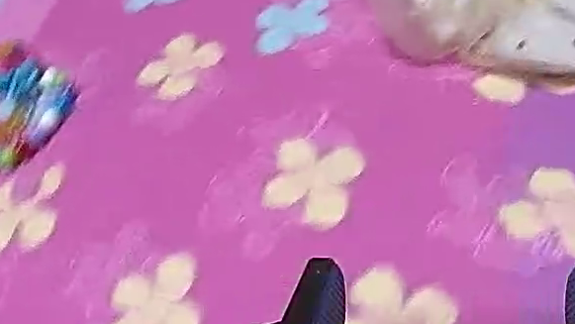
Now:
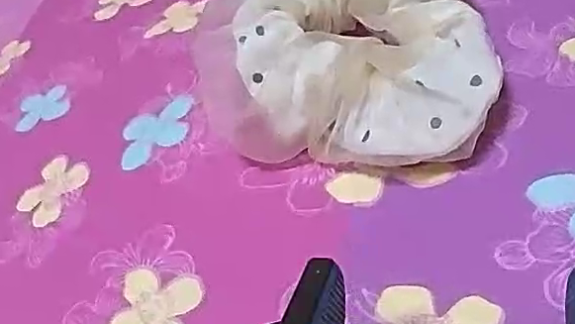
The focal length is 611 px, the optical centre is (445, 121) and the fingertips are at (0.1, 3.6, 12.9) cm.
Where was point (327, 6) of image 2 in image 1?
out of view
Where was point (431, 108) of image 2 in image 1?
[573, 31]
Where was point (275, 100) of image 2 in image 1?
[438, 5]
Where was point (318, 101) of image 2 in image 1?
[477, 11]
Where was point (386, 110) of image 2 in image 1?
[537, 27]
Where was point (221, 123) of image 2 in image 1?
[385, 18]
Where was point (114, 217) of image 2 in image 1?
[256, 93]
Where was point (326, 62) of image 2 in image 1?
out of view
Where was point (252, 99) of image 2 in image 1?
[416, 1]
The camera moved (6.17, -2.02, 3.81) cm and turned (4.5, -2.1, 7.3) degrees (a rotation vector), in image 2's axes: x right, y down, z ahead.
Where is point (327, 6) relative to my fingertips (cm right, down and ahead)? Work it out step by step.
Same point in image 1: out of view, so can't triangulate
Estimated depth ≈ 24.2 cm
Right of the camera ≈ -4.8 cm
Down from the camera ≈ -4.7 cm
From the fingertips = (right, down, depth) - fingertips = (-4.8, -4.7, 24.2) - (0.1, 3.6, 12.9) = (-4.9, -8.3, 11.3) cm
Between the fingers? no
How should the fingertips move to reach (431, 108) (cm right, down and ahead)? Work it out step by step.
Same point in image 1: (573, 31)
Lens distortion: small
Without the rotation = (573, 31) rotated by (-4.5, 2.1, -7.3) degrees = (586, 62)
Shift in x = 586 - 431 = 155 px
Pixels from centre = 586 - 445 = 141 px
Depth = (focal length × move right - pixels from centre × move ahead) / shift = (611 × 6.17 - 141 × 3.81) / 155 = (3769.87 - 537.21) / 155 = 3232.66 / 155 = 20.9 cm
Right of the camera = (x - centre x) × depth / focal length = (431 - 445) × 20.9 / 611 = -0.5 cm
Down from the camera = (y - centre y) × depth / focal length = (108 - 121) × 20.9 / 611 = -0.4 cm
From the fingertips = (right, down, depth) - fingertips = (-0.5, -0.4, 20.9) - (0.1, 3.6, 12.9) = (-0.6, -4.0, 8.0) cm
Between the fingers? no
